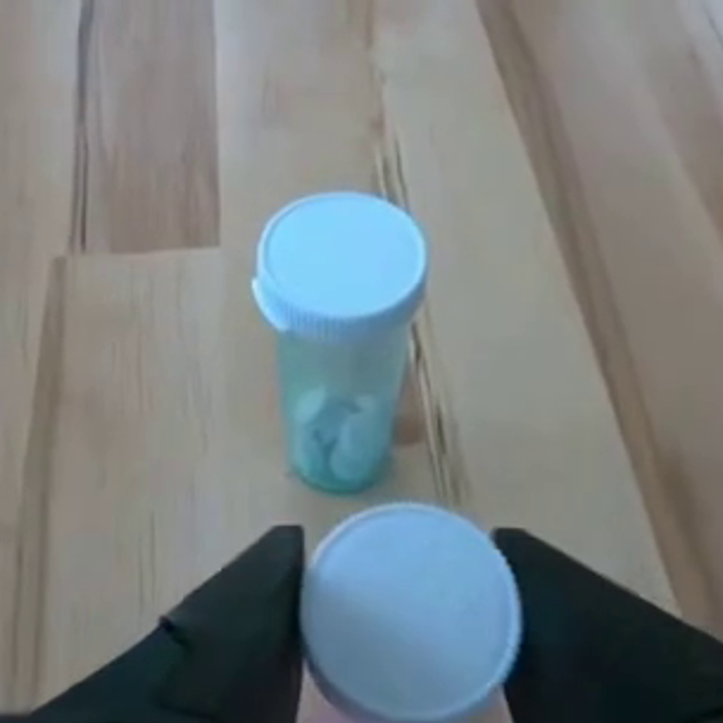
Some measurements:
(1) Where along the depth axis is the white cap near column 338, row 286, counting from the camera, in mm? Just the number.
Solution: 117
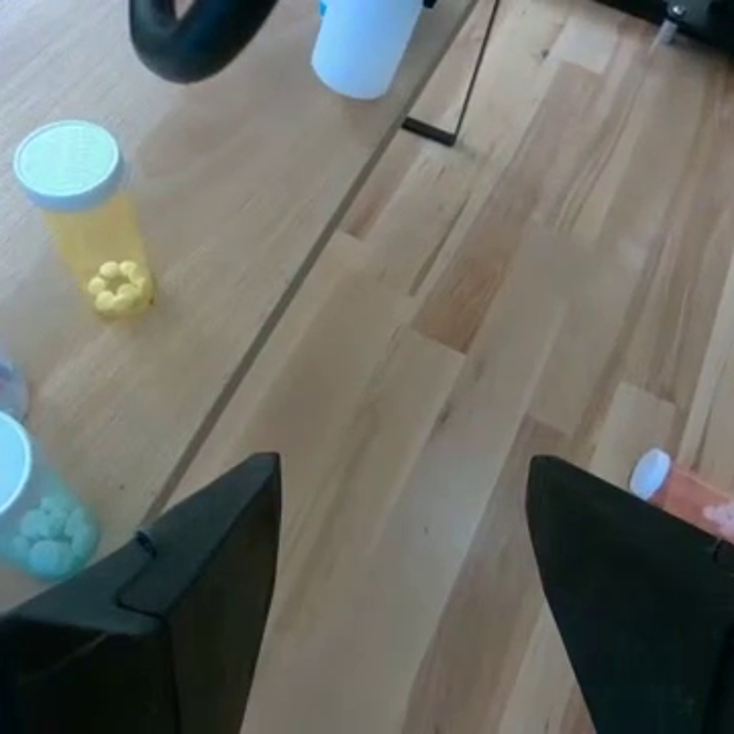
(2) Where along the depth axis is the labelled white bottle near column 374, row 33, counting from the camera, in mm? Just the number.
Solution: 248
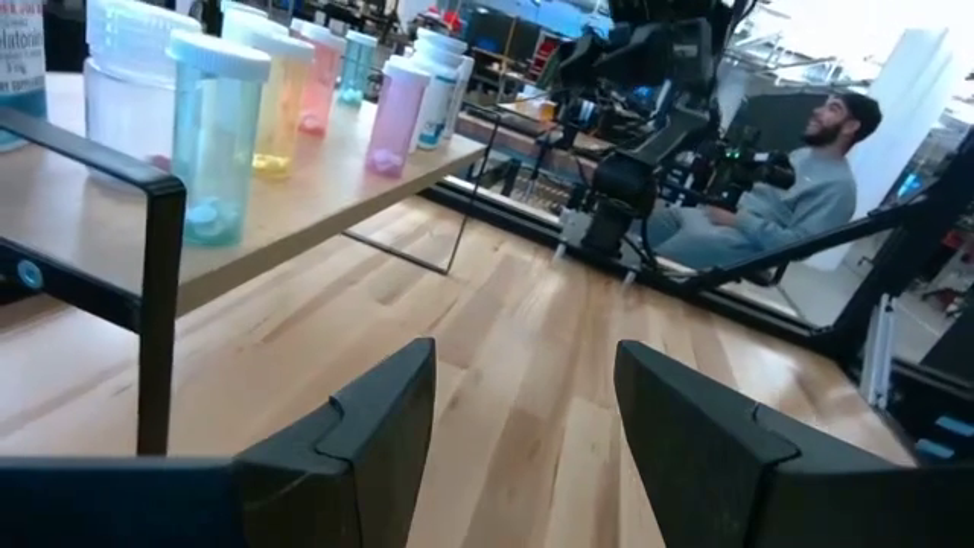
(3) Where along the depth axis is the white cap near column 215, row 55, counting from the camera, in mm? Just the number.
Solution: 132
